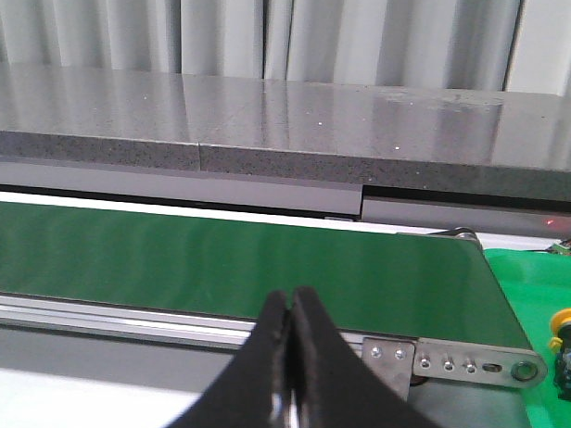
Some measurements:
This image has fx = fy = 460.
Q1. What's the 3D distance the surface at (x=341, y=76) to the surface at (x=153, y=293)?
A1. 101.2 cm

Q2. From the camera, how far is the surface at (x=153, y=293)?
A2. 34.2 cm

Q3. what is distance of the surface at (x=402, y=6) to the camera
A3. 111.3 cm

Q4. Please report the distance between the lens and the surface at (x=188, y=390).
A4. 35.0 cm

